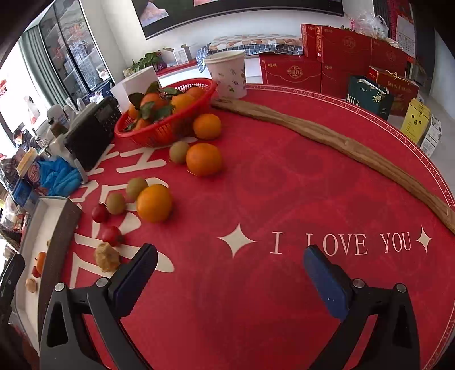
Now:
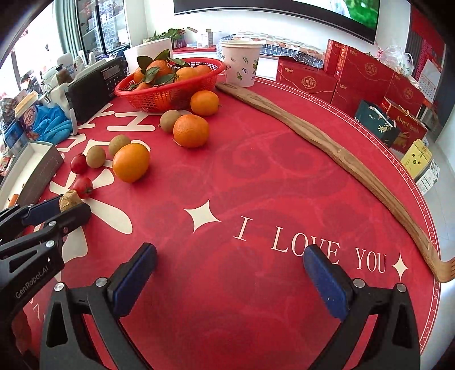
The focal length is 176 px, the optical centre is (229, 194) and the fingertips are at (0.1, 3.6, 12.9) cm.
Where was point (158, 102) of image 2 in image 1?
[162, 135]
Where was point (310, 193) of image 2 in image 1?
[329, 193]
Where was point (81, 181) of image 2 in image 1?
[110, 231]
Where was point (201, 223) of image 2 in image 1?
[238, 247]
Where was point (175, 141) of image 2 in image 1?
[190, 172]
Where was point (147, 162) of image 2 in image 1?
[170, 200]
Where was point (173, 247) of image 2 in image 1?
[216, 275]
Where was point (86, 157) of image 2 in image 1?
[105, 206]
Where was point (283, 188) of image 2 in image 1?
[303, 195]
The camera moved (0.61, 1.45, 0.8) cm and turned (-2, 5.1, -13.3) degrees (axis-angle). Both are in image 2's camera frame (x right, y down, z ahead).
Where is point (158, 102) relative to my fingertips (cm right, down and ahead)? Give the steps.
Same point in image 1: (162, 135)
Lens distortion: too large to triangulate
Estimated depth ~ 18.7 cm
Right of the camera ~ -8.9 cm
Down from the camera ~ -11.6 cm
From the fingertips = (right, down, depth) - fingertips = (-8.9, -11.6, 18.7) - (0.1, 3.6, 12.9) = (-9.0, -15.2, 5.8) cm
Would the fingertips close on that exact spot? no
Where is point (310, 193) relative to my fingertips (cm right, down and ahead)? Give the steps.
Same point in image 1: (329, 193)
Lens distortion: too large to triangulate
Estimated depth ~ 14.2 cm
Right of the camera ~ 7.1 cm
Down from the camera ~ -0.2 cm
From the fingertips = (right, down, depth) - fingertips = (7.1, -0.2, 14.2) - (0.1, 3.6, 12.9) = (7.0, -3.8, 1.3) cm
Would the fingertips close on that exact spot? no
